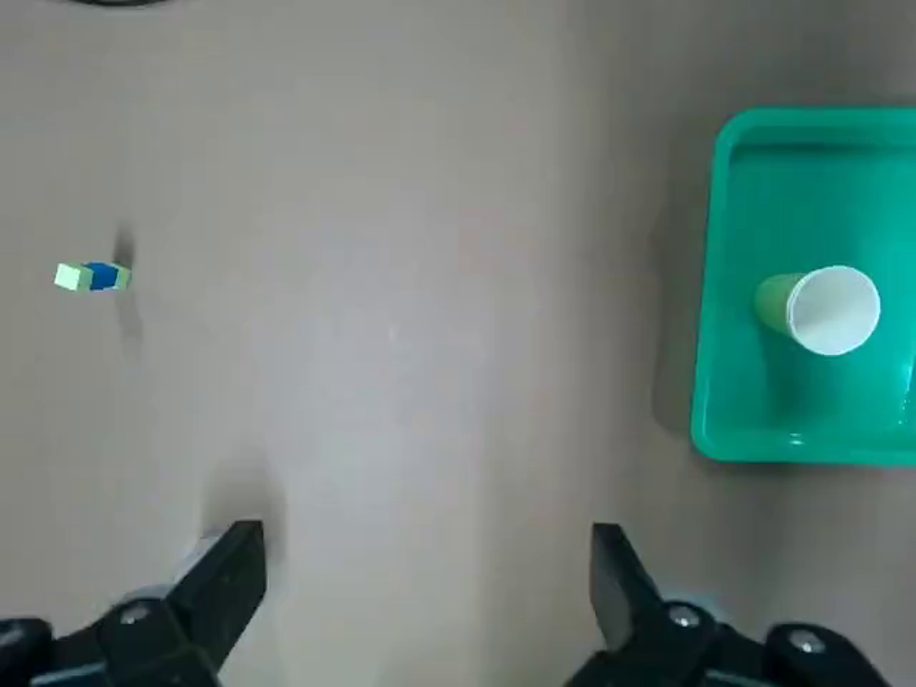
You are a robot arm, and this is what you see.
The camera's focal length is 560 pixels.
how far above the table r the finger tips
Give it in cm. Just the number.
42.5

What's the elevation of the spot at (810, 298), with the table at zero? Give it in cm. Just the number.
8.7

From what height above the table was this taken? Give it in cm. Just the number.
56.8

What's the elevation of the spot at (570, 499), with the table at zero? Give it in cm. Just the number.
0.0

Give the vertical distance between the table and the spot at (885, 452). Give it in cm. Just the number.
3.6

